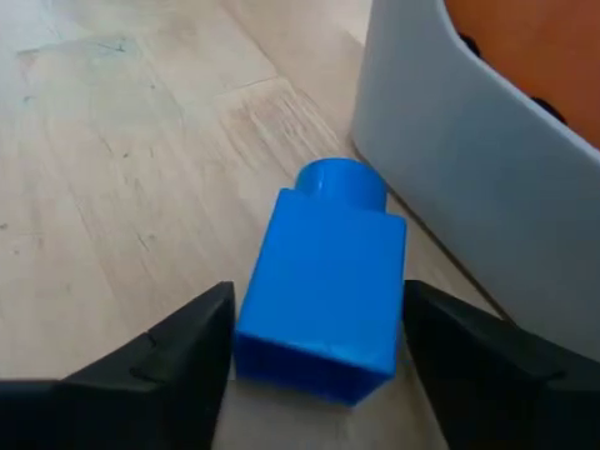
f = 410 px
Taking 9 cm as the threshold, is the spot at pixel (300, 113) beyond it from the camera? Yes
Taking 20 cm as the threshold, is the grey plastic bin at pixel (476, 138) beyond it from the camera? No
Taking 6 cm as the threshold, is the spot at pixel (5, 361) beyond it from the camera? Yes
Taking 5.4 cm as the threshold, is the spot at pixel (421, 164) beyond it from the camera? Yes
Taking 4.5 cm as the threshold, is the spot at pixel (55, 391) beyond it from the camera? No
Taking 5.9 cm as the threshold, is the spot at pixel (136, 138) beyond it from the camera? Yes
